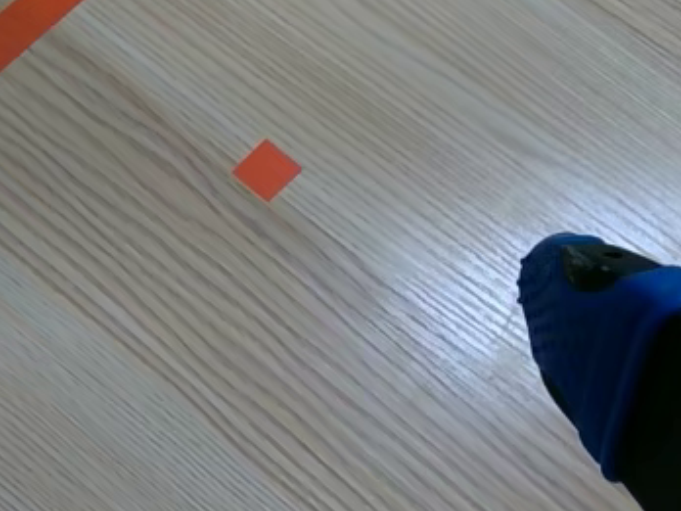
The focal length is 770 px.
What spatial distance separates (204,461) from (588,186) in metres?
0.19

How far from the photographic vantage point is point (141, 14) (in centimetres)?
31.5

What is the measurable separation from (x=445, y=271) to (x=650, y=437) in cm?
20.6

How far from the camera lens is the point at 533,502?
10.92 inches

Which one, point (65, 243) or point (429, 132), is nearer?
point (65, 243)

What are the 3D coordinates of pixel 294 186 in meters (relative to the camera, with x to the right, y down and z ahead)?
(-0.018, -0.027, 0.302)

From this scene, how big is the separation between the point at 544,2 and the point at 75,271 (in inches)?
9.26

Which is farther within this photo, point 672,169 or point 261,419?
point 672,169

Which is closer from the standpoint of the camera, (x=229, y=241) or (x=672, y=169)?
(x=229, y=241)

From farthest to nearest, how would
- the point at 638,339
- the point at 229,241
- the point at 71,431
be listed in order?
the point at 229,241 > the point at 71,431 > the point at 638,339

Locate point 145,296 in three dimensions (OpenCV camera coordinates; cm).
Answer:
(-7.1, 1.5, 27.9)

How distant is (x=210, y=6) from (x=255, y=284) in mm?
124

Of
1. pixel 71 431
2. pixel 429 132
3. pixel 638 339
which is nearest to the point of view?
pixel 638 339

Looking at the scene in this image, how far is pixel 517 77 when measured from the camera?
0.33 meters

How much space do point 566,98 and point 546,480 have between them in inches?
6.29

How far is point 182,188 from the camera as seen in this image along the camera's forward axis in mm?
294

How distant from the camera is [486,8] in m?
0.34

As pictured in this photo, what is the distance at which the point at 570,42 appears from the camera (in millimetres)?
342

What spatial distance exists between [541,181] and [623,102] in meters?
0.06

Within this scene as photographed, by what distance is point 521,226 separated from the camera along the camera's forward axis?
31.1 cm

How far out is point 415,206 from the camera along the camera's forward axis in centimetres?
30.7

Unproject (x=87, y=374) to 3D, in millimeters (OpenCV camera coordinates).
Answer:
(-89, 42, 267)

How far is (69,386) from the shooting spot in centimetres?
26.5
